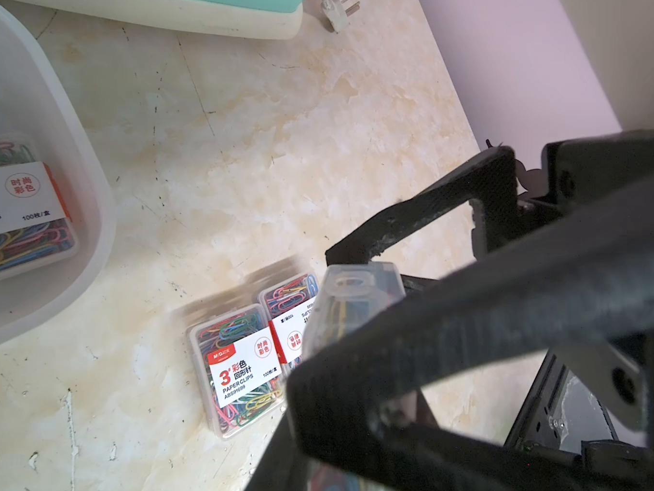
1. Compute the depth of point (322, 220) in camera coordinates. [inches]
12.9 in
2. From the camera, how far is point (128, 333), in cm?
21.8 cm
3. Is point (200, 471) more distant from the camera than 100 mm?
Yes
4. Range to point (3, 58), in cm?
17.4 cm
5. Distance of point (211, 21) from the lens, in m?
0.273 m
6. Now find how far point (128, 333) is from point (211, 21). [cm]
23.8 cm
